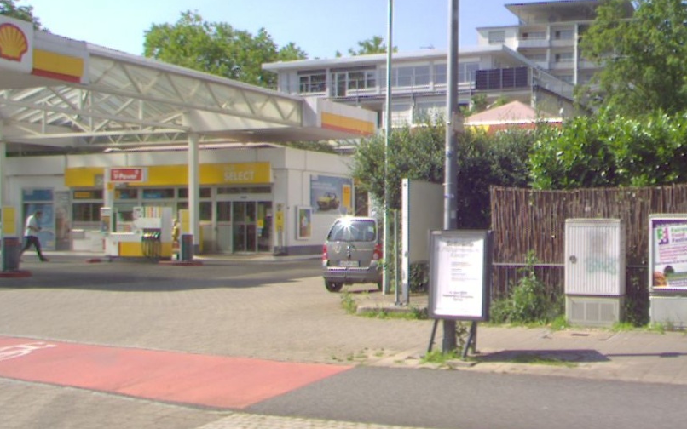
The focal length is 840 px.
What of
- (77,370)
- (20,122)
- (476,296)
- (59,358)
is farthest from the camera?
(20,122)

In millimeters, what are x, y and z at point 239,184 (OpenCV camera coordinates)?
(-4096, -1184, 36569)

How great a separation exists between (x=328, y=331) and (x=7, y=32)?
13.9m

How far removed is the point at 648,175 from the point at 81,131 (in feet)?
126

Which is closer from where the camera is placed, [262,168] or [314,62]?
[262,168]

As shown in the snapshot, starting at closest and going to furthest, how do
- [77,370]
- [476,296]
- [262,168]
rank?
1. [476,296]
2. [77,370]
3. [262,168]

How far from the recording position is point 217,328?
1230 centimetres

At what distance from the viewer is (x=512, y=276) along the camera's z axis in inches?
461

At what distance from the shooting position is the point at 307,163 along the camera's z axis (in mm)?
36104

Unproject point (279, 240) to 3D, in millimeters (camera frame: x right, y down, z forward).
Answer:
(-2439, 1030, 35424)

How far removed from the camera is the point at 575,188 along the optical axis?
39.8ft

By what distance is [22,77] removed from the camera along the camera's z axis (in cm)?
2385

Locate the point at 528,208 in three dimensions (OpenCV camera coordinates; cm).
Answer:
(260, -8, 1157)

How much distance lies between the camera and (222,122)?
117 ft

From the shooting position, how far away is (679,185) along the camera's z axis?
34.7 feet

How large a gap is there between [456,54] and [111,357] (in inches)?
198

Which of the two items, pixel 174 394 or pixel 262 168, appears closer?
pixel 174 394

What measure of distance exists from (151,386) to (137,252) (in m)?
24.1

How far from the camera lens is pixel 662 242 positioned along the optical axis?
33.2ft

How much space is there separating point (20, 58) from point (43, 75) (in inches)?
37.5

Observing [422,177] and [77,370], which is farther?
[422,177]

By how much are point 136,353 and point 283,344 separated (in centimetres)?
163

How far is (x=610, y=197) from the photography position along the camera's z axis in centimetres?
1095
